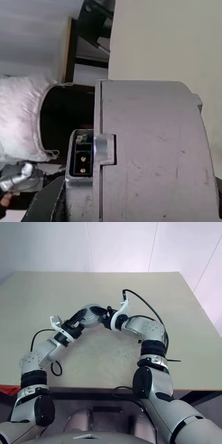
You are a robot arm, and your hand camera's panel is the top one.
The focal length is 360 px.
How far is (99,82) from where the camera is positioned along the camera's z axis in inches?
3.59

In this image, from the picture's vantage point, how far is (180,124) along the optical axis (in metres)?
0.082

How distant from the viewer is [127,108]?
8.4 centimetres

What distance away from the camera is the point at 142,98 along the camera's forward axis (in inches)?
3.44

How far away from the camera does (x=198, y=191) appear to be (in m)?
0.071

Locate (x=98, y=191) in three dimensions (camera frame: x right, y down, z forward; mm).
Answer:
(-2, 16, 70)

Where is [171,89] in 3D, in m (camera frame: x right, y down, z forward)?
(0.015, -0.005, 0.092)

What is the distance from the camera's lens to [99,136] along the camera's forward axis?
0.251 feet

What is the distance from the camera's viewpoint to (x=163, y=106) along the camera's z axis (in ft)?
0.281

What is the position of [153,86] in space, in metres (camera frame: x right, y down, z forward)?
(0.011, -0.006, 0.093)

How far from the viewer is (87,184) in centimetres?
7.9

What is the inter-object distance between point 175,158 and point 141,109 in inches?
0.60

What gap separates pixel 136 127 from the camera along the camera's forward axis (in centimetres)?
8.0
